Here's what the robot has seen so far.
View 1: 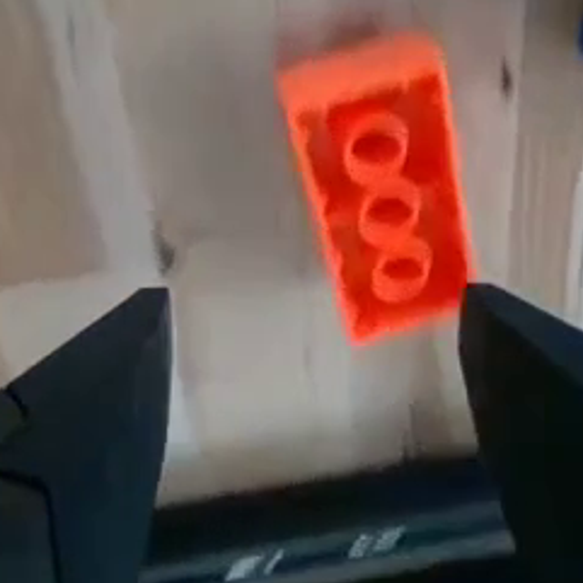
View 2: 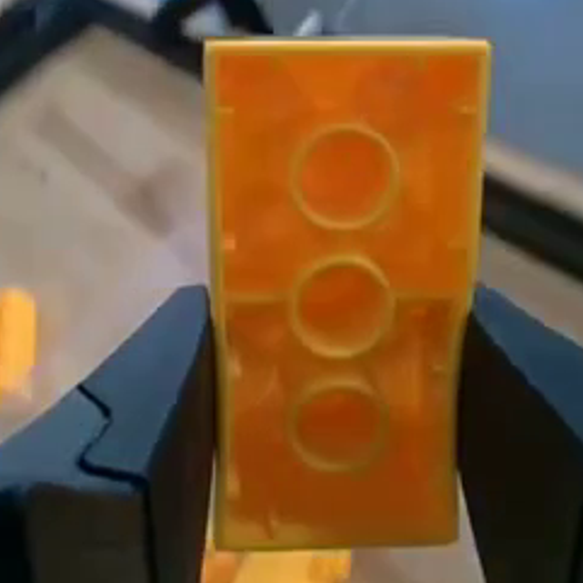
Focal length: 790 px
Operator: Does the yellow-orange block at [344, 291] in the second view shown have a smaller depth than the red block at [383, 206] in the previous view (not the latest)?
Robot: yep
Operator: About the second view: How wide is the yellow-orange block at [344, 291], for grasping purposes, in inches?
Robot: roughly 1.2 inches
